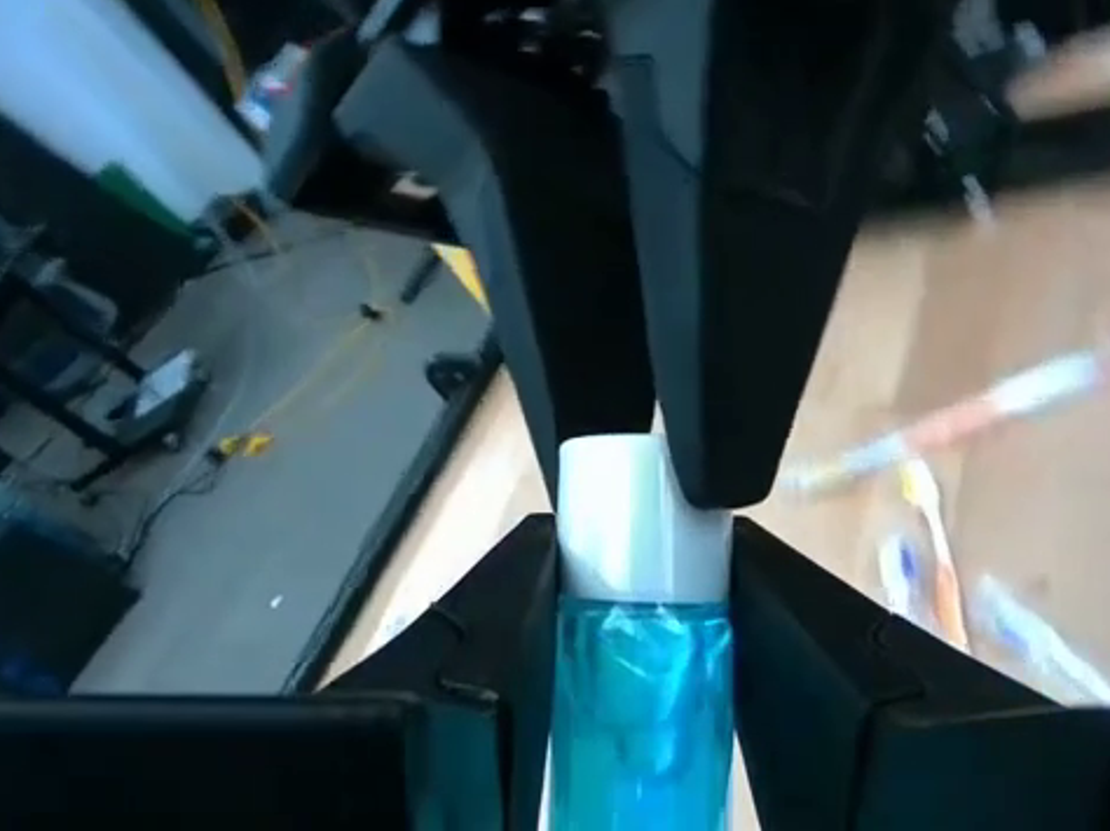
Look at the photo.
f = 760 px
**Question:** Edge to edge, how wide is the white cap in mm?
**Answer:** 22

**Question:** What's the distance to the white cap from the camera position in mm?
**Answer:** 93

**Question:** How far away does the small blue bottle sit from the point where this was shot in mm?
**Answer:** 90

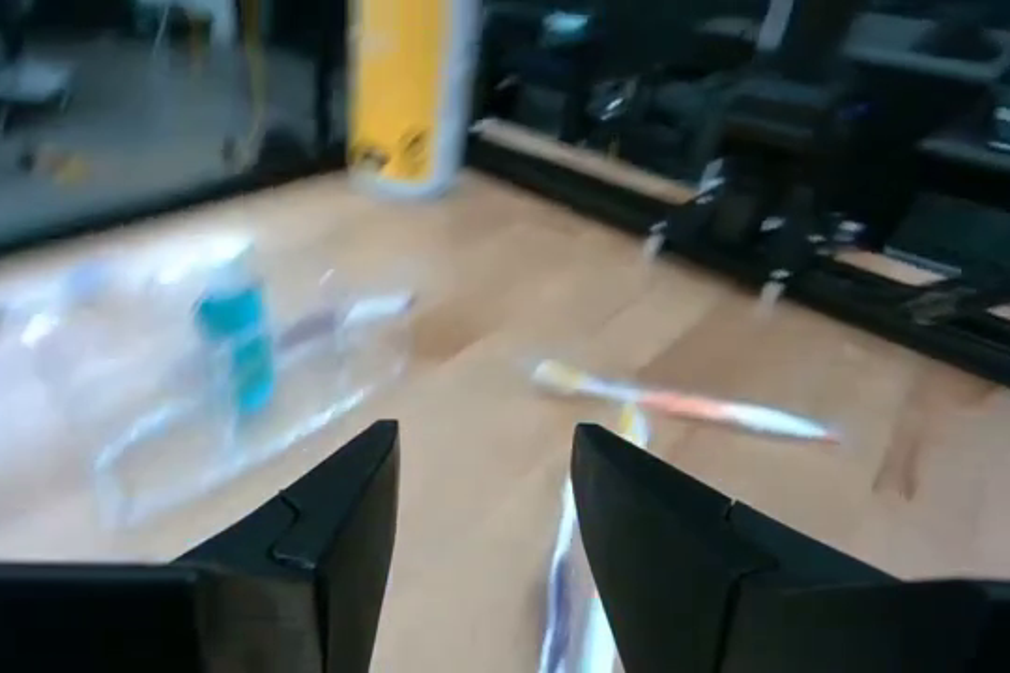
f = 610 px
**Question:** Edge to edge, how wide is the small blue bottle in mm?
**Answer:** 30

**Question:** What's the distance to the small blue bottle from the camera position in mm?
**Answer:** 293

